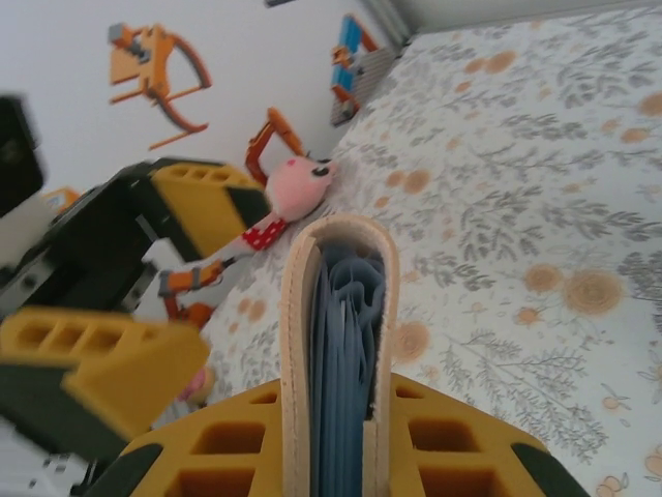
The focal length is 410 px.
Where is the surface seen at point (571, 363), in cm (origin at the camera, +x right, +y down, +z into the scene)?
(18.9, 9.2, 32.0)

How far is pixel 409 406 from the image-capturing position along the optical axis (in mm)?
74

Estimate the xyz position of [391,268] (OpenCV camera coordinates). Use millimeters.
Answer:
(10, 3, 68)

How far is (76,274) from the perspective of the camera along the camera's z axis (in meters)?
0.199

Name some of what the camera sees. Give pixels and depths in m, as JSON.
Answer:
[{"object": "card holder", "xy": [336, 331], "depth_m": 0.067}]

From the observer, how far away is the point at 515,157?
456mm

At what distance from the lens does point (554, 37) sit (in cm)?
50.8

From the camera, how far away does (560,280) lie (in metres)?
0.358

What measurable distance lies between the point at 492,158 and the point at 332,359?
0.469m

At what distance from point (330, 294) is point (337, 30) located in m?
0.792

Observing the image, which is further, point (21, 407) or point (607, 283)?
point (607, 283)

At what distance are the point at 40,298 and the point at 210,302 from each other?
0.618 meters

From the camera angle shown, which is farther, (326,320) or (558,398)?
(558,398)

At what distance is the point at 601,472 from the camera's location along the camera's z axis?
0.276 meters

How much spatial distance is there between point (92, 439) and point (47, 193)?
1.929 feet

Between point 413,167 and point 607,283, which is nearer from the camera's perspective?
point 607,283

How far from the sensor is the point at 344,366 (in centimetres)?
6.5

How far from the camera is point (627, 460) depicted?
27.1 cm
